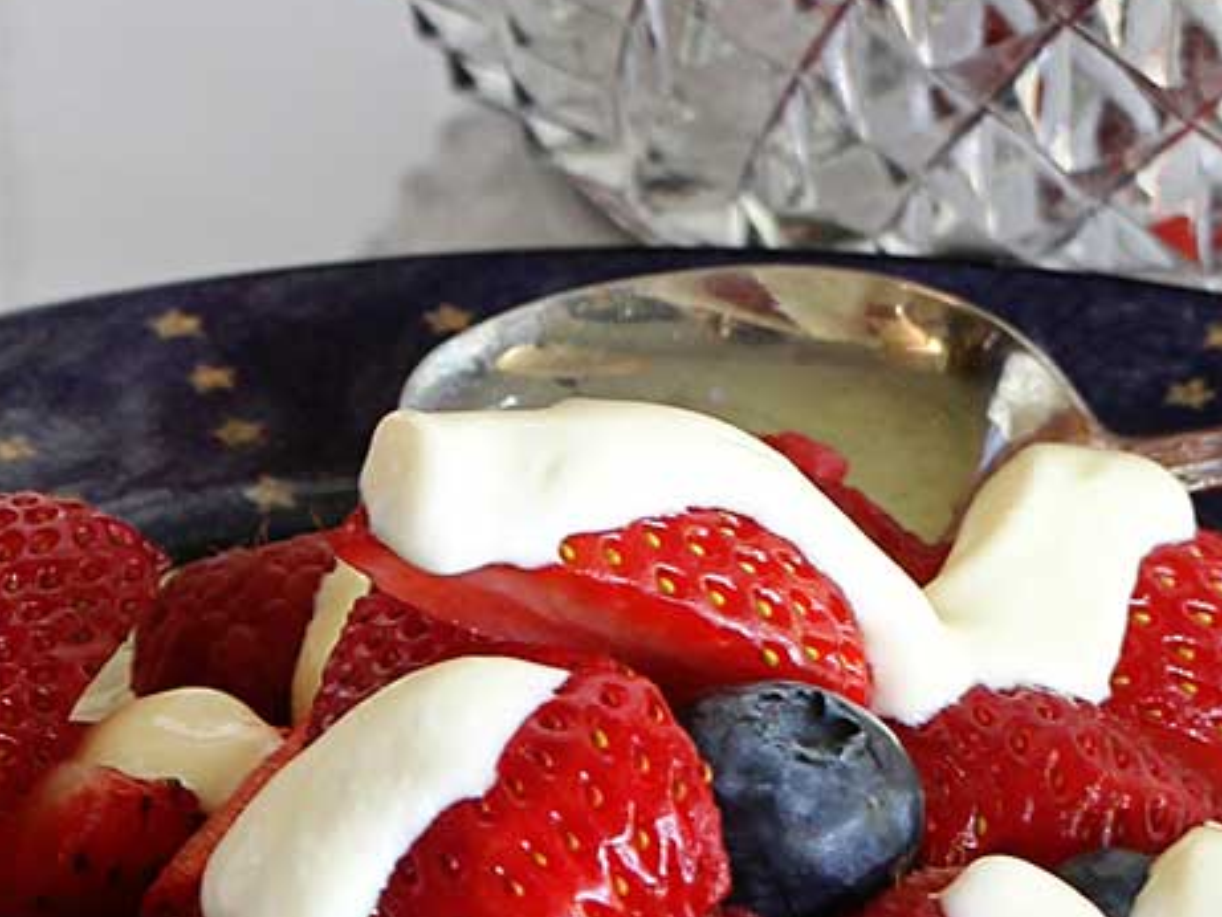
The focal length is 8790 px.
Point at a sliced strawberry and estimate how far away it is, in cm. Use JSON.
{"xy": [650, 602], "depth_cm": 55.8}
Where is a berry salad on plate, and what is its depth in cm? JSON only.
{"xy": [568, 889], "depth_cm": 54.0}
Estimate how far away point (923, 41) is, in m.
0.650
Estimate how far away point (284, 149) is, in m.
0.755
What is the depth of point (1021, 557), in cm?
58.6
